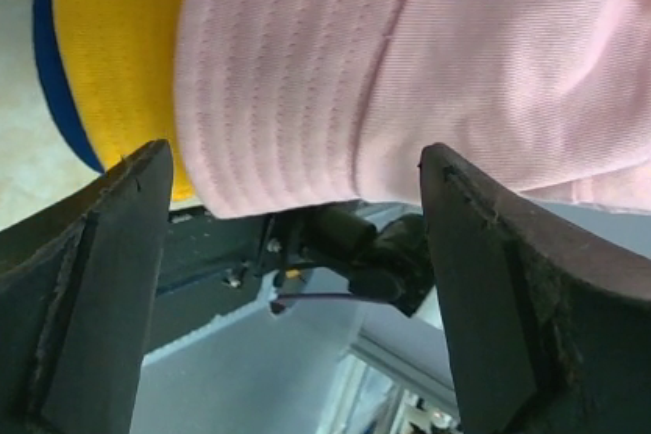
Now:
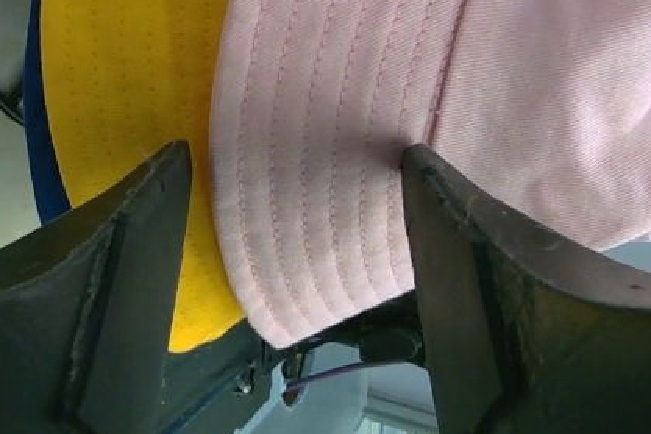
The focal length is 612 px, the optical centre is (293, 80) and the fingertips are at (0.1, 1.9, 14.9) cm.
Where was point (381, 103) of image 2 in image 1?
[339, 18]
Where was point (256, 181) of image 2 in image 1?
[215, 65]
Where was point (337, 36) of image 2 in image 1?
out of view
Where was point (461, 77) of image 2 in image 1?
[415, 8]
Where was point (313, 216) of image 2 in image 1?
[261, 109]
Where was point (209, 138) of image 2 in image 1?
[181, 14]
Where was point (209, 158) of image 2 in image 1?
[176, 33]
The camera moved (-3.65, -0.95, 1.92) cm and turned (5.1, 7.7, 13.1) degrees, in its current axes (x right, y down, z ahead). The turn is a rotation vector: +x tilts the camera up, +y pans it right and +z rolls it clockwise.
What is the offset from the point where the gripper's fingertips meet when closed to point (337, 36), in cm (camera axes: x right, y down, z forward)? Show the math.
Same point in image 1: out of view, so can't triangulate
Depth by eye ≈ 14.3 cm
Right of the camera = (x - centre x) · depth / focal length = (337 - 293) · 14.3 / 612 = 1.0 cm
Down from the camera = (y - centre y) · depth / focal length = (36 - 80) · 14.3 / 612 = -1.0 cm
From the fingertips = (right, down, depth) - fingertips = (1.0, -1.0, 14.3) - (0.1, 1.9, 14.9) = (0.9, -2.9, -0.6) cm
Would closing now pinch that exact spot? no
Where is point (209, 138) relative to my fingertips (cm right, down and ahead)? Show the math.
Same point in image 1: (181, 14)
Lens distortion: small
Corrected for the turn = (181, 14) rotated by (-5.1, -7.7, -13.1) degrees = (88, 104)
Disparity in x = 88 - 209 = -121 px
Pixels from centre = 88 - 293 = -205 px
Depth = (focal length · move right - pixels from centre · move ahead) / disparity = (612 · (-3.65) - (-205) · 1.92) / (-121) = (-2233.8 - (-393.6)) / (-121) = -1840.2 / (-121) = 15.2 cm
Right of the camera = (x - centre x) · depth / focal length = (209 - 293) · 15.2 / 612 = -2.1 cm
Down from the camera = (y - centre y) · depth / focal length = (138 - 80) · 15.2 / 612 = 1.4 cm
From the fingertips = (right, down, depth) - fingertips = (-2.1, 1.4, 15.2) - (0.1, 1.9, 14.9) = (-2.2, -0.5, 0.3) cm
Would closing now pinch that exact spot? maybe
